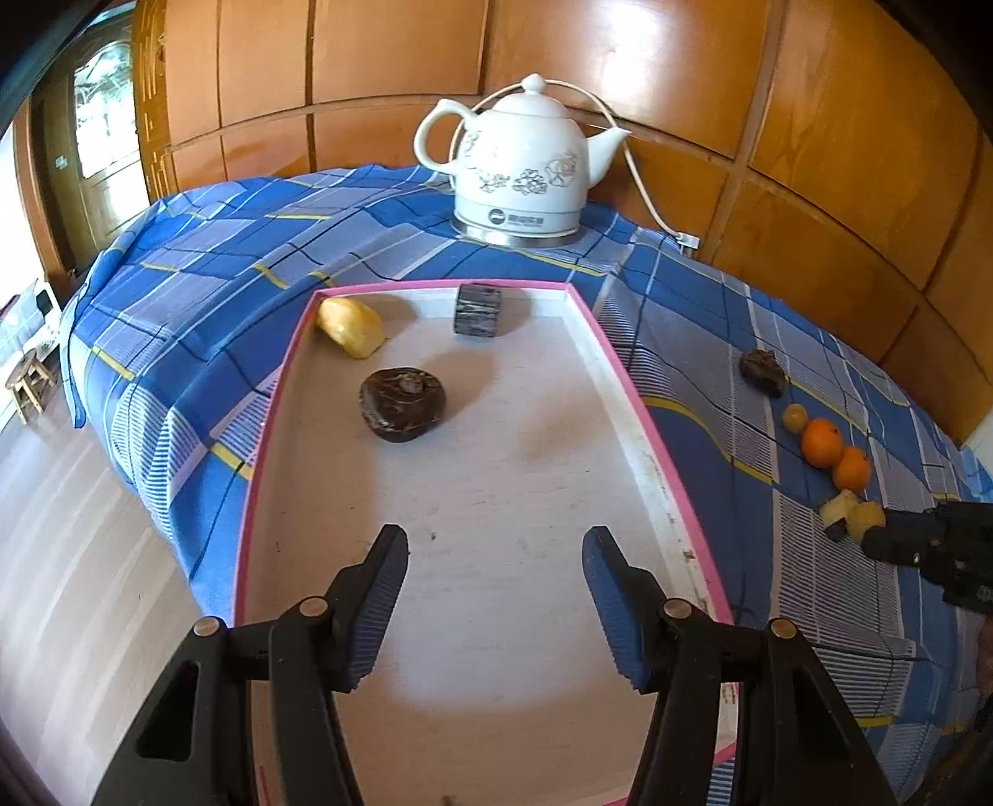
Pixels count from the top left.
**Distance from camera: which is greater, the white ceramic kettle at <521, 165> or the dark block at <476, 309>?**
the white ceramic kettle

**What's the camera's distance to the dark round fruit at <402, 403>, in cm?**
around 18.4 cm

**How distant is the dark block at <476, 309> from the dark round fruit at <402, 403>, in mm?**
around 88 mm

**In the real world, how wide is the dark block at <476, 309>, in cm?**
around 2.8 cm

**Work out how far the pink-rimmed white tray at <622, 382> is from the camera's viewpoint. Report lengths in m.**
around 0.204 m

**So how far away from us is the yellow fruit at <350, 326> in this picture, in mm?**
around 221 mm

